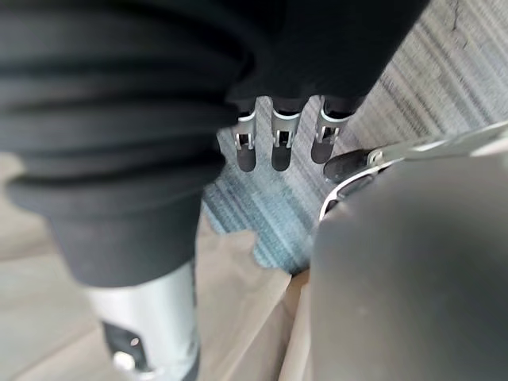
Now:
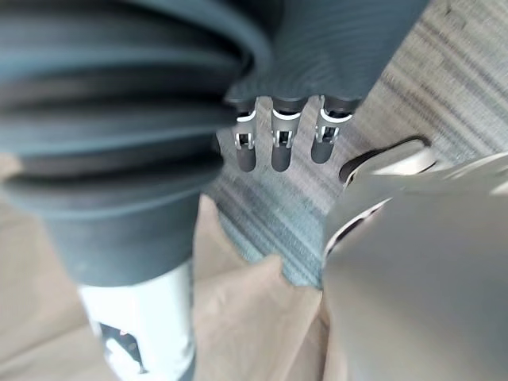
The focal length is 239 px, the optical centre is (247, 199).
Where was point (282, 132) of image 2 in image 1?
on the gripper
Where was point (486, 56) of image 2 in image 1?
[478, 79]
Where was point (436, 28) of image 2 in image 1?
[440, 42]
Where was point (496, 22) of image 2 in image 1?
[494, 49]
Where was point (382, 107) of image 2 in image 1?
[376, 108]
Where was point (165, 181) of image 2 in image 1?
on the gripper
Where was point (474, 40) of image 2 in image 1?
[471, 62]
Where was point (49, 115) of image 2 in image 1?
on the gripper
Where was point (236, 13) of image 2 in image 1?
on the gripper
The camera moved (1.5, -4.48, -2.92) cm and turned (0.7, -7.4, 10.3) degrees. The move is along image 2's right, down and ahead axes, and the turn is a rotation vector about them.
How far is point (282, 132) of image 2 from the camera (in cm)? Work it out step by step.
Match in image 1: it moves with the camera, so can't triangulate
Estimated depth ~ 16.1 cm
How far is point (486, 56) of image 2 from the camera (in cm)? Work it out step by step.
Match in image 1: (478, 79)
Lens distortion: too large to triangulate
Estimated depth ~ 43.5 cm
